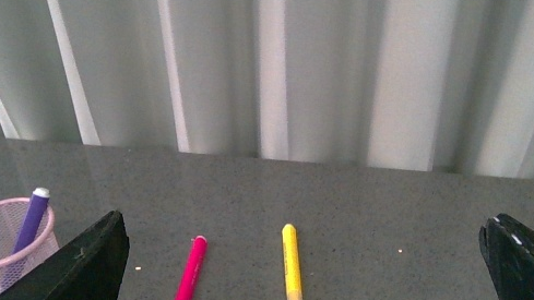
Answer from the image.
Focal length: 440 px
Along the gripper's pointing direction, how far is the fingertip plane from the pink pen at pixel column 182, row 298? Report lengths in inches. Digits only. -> 8.2
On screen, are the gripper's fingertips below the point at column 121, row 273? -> no
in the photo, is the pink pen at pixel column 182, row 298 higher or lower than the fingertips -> lower
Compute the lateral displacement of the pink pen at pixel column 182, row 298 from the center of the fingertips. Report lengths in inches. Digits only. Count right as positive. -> -3.4
